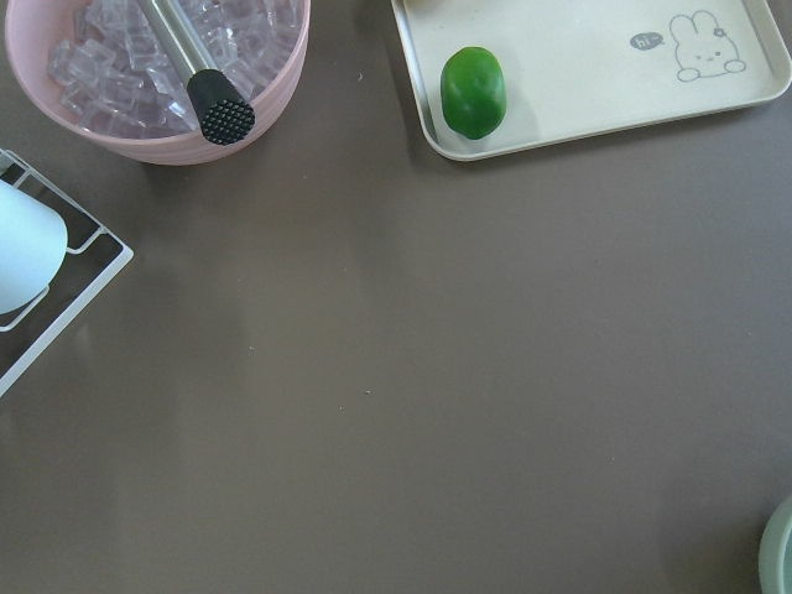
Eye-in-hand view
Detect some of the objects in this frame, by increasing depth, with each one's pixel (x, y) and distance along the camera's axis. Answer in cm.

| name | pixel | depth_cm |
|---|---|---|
| metal muddler | [223, 114] | 32.4 |
| light blue cup | [34, 236] | 32.7 |
| light green bowl | [775, 556] | 37.0 |
| pink bowl | [32, 27] | 39.6 |
| clear plastic ice cube | [74, 97] | 39.7 |
| clear plastic ice cube | [181, 111] | 39.8 |
| clear plastic ice cube | [243, 77] | 40.2 |
| clear plastic ice cube | [119, 90] | 40.4 |
| clear plastic ice cube | [165, 79] | 40.6 |
| clear plastic ice cube | [89, 58] | 40.7 |
| clear plastic ice cube | [61, 55] | 40.7 |
| clear plastic ice cube | [251, 42] | 41.0 |
| clear plastic ice cube | [220, 43] | 41.0 |
| clear plastic ice cube | [142, 47] | 41.1 |
| white wire rack | [26, 332] | 41.7 |
| clear plastic ice cube | [81, 25] | 41.7 |
| green lime | [473, 88] | 41.8 |
| white rectangular tray | [573, 68] | 47.3 |

